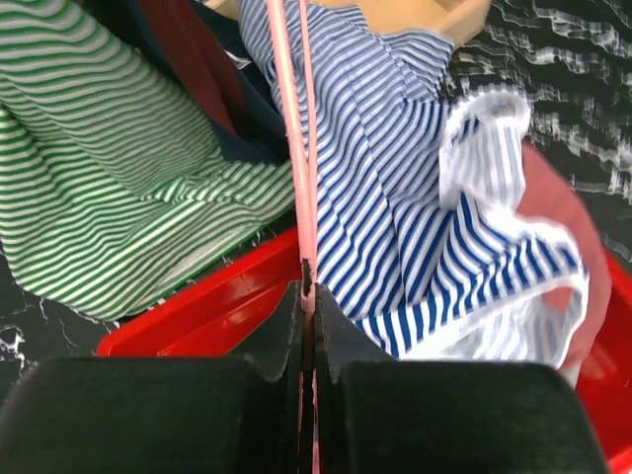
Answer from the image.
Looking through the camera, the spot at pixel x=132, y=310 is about 436 millimetres away.
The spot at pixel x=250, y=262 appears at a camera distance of 357 millimetres.
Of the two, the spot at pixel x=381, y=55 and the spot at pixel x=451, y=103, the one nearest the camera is the spot at pixel x=381, y=55.
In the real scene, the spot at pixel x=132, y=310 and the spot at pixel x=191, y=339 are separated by 81 millimetres, point to point.
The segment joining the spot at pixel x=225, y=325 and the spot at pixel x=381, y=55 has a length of 327 millimetres.
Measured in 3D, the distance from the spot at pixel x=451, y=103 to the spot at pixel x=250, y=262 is 310 millimetres.
